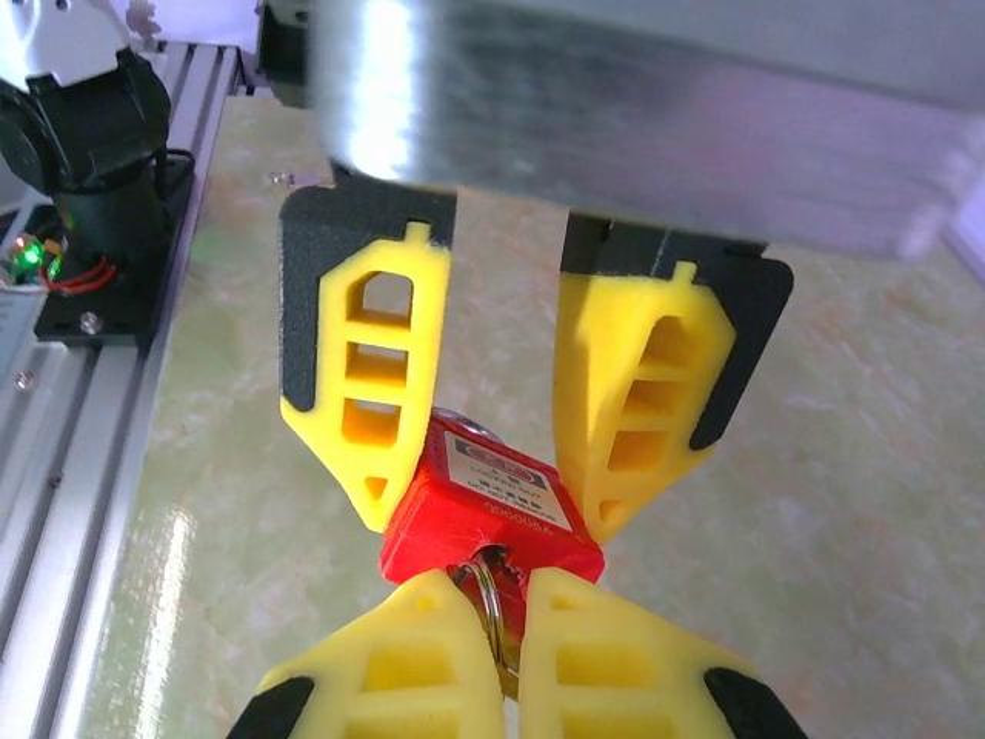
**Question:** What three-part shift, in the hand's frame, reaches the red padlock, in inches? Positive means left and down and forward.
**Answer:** +0.2, -0.2, +0.9

